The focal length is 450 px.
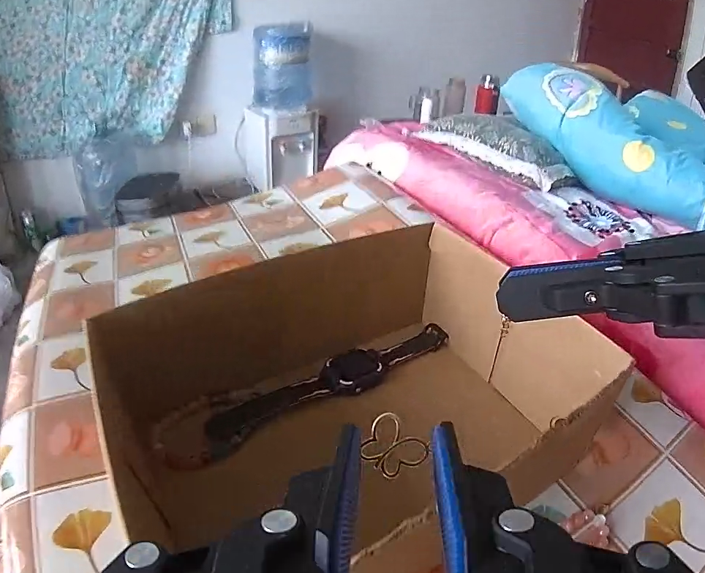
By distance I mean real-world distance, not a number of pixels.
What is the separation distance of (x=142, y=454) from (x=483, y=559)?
0.933 ft

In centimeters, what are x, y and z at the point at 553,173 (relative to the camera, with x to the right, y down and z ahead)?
(32.7, -19.3, 67.5)

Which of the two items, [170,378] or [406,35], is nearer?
[170,378]

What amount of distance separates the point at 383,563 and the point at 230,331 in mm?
215

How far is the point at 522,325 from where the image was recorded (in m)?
0.328

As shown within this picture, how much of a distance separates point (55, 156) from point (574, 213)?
1.893 meters

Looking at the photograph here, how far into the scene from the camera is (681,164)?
0.568m

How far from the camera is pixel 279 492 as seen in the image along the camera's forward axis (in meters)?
0.288

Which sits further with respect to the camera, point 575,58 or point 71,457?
point 575,58

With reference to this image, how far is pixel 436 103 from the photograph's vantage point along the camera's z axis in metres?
1.360

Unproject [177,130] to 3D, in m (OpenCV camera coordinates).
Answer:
(-0.768, -0.684, 1.774)

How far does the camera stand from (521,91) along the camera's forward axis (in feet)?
2.560

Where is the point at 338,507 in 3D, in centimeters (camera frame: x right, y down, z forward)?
(-0.3, 4.4, 8.3)

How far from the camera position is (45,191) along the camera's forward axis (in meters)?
1.578

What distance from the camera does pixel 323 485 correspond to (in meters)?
0.090

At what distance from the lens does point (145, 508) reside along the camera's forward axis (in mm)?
204

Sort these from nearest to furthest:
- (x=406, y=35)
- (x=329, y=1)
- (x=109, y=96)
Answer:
(x=109, y=96)
(x=329, y=1)
(x=406, y=35)

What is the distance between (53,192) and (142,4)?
861mm

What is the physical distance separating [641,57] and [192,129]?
8.673ft

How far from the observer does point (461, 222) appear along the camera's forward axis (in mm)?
619

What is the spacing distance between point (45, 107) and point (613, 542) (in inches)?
82.22

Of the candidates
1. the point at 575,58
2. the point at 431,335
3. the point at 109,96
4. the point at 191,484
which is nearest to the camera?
the point at 191,484

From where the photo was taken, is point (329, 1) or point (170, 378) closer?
point (170, 378)
